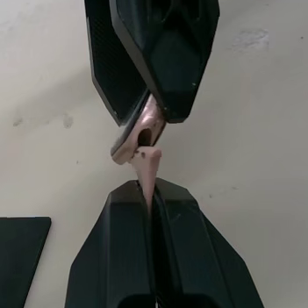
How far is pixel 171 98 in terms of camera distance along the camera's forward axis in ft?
0.285

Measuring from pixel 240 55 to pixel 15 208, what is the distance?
0.176 metres

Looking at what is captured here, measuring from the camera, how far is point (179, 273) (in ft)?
0.206

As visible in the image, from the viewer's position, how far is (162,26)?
8.4 centimetres

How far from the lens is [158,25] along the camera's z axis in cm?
8.3

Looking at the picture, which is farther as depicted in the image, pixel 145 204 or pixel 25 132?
pixel 25 132

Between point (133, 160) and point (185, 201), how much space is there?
0.023 m

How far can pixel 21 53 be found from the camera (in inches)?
13.93

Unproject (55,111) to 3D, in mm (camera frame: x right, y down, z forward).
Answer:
(-78, -34, 266)

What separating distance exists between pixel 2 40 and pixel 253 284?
1.389ft

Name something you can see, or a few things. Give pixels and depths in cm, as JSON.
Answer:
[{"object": "pink strap", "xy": [145, 176], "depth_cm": 8.4}]

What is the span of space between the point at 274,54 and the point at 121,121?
12.3 cm

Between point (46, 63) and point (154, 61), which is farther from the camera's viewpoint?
point (46, 63)

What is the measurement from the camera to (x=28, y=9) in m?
0.425

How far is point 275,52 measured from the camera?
22.1cm

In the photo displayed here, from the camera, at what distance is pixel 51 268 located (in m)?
0.180

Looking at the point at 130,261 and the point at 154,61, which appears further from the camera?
the point at 154,61

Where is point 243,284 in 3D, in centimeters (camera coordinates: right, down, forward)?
(1.6, 2.4, 6.5)
